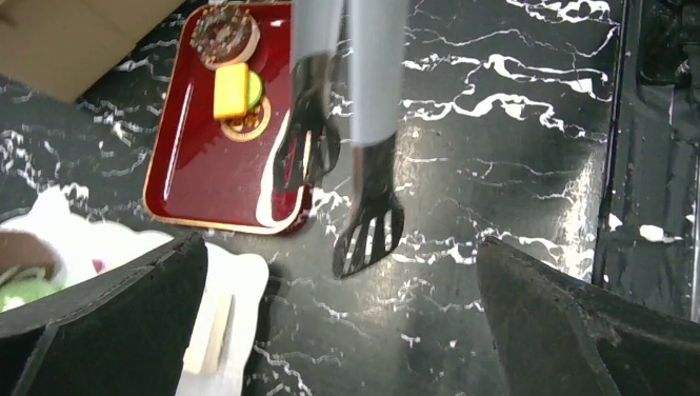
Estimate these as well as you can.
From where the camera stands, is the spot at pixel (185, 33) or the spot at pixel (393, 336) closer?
The spot at pixel (393, 336)
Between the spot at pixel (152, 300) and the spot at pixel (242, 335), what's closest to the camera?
The spot at pixel (152, 300)
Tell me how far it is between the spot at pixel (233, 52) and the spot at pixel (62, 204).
Approximately 0.222 m
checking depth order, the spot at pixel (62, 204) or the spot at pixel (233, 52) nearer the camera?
The spot at pixel (62, 204)
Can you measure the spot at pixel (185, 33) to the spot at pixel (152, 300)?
Approximately 0.451 m
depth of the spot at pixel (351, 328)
Approximately 0.398 m
